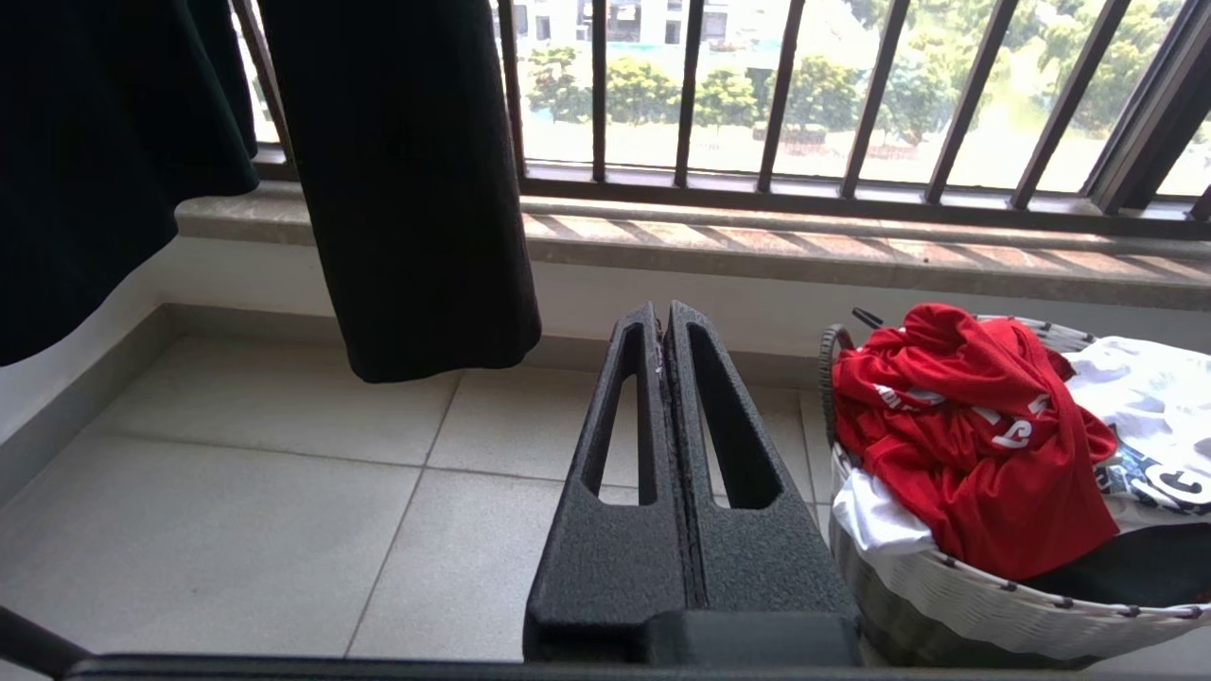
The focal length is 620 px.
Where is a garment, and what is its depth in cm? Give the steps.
Location: (965, 427)
Endpoints: (895, 497), (1064, 388)
Apparent size = √((1064 - 895)² + (497 - 388)²) = 201 px
True size ≈ 15.7 cm
Distance = focal length · true size / apparent size = 620 · 15.7 / 201 = 48.4 cm
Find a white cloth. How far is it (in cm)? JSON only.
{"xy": [1141, 381], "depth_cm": 58.6}
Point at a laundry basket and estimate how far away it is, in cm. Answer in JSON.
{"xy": [952, 616], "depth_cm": 53.0}
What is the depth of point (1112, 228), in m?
0.884
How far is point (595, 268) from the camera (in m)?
0.942
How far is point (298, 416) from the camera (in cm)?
100.1
